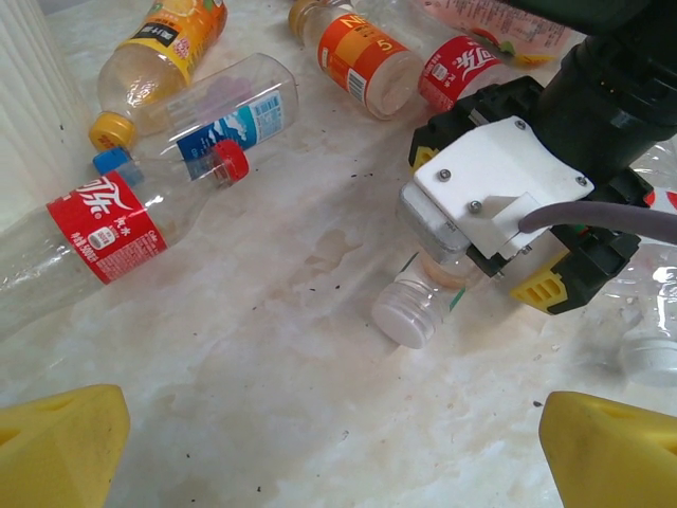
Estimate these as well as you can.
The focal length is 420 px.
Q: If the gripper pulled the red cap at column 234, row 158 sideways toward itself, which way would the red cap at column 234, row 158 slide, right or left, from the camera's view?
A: right
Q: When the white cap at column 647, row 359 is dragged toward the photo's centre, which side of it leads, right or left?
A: left
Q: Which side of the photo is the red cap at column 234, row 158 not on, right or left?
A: right
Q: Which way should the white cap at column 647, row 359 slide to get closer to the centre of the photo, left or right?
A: left
